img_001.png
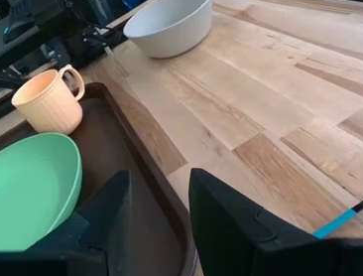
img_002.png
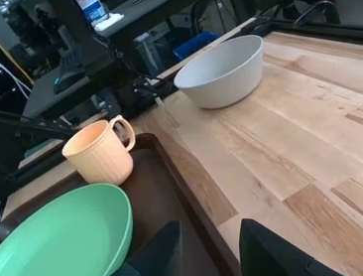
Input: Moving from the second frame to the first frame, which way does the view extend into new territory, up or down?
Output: down
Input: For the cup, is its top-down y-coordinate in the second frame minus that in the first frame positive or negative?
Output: positive
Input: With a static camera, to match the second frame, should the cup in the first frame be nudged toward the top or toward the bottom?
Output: toward the bottom
